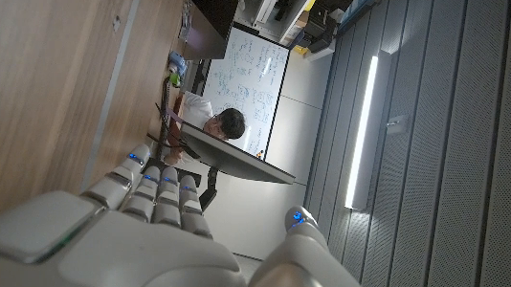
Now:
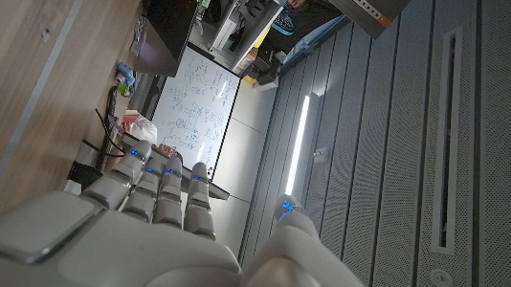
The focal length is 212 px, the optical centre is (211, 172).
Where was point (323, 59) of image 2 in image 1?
[396, 7]
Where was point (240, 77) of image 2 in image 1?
[289, 48]
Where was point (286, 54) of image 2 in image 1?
[344, 10]
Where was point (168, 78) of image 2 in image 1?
[213, 63]
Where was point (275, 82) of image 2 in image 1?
[331, 47]
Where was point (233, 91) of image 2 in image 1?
[281, 65]
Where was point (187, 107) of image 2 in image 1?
[233, 90]
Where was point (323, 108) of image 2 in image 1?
[398, 67]
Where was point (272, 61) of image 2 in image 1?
[327, 23]
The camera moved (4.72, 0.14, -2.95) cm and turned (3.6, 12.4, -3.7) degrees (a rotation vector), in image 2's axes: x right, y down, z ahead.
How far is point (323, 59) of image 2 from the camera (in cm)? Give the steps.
Match in image 1: (396, 7)
Lens distortion: small, but non-square pixels can throw off triangulation
Depth ≈ 232.5 cm
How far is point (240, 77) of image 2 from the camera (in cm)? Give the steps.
Match in image 1: (289, 48)
Lens distortion: small, but non-square pixels can throw off triangulation
Depth ≈ 253.7 cm
